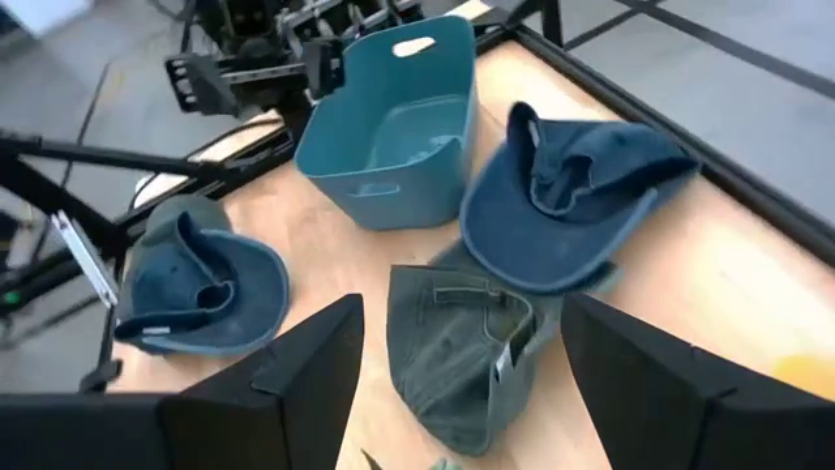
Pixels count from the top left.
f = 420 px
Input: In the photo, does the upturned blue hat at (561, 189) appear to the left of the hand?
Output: no
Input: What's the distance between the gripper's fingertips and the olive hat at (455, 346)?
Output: approx 29.0 centimetres
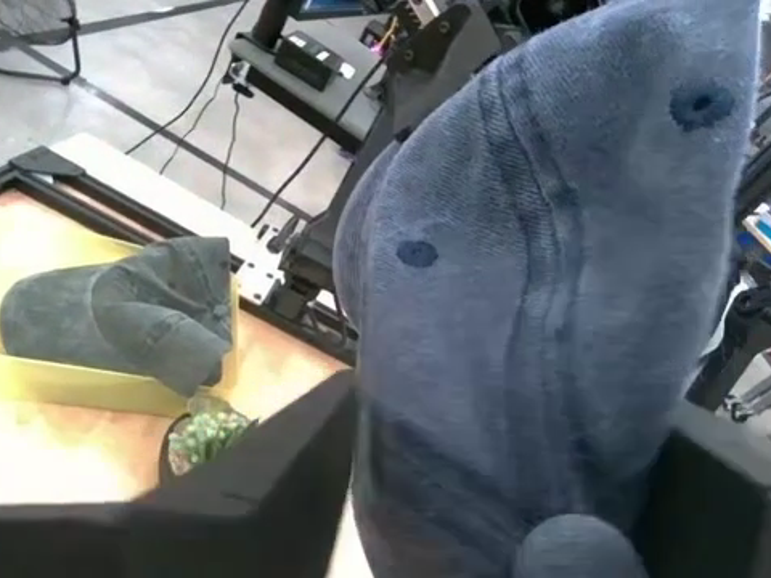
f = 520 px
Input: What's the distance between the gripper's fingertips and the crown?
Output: approx 3.7 centimetres
